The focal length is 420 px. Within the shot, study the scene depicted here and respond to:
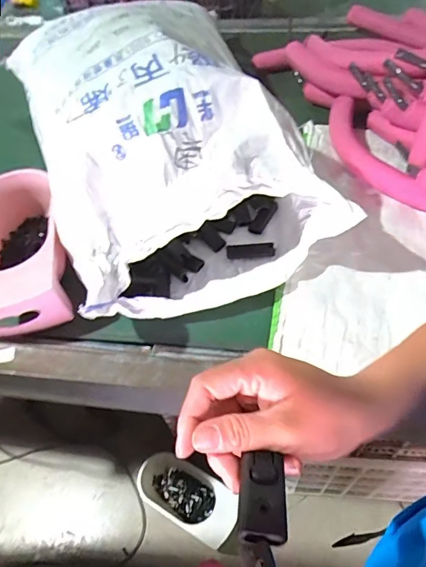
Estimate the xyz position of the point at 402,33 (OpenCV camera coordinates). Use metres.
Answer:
(0.529, -0.697, 1.190)

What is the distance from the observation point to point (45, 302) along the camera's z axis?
595 millimetres

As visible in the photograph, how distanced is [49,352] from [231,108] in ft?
1.434

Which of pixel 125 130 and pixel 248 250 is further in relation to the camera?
pixel 248 250

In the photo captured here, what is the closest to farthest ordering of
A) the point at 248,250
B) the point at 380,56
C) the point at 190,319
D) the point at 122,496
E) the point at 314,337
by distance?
the point at 314,337, the point at 190,319, the point at 248,250, the point at 380,56, the point at 122,496

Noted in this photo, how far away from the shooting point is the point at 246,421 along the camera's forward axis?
25.6 centimetres

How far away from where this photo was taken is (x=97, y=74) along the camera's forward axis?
2.134 feet

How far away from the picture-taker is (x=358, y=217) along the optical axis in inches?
21.59

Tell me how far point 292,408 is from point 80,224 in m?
0.449

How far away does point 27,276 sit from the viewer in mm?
593

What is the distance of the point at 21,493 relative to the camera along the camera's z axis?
127.2 cm

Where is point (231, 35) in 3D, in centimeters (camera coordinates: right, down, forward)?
(5.9, -77.1, 133.3)

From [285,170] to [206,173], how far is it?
0.111 metres

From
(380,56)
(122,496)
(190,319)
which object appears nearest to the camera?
(190,319)

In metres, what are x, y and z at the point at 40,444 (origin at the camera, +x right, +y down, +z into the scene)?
(-0.559, 0.522, 1.373)

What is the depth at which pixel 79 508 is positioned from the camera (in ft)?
3.972

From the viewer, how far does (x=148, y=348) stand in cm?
62.8

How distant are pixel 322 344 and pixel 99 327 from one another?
0.327 m

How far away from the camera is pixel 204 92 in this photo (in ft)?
1.955

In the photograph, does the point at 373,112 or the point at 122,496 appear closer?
the point at 373,112

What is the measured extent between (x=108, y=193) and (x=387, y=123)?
57.1cm

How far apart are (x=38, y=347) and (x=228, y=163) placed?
37.8 centimetres

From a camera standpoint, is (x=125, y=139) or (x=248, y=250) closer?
(x=125, y=139)
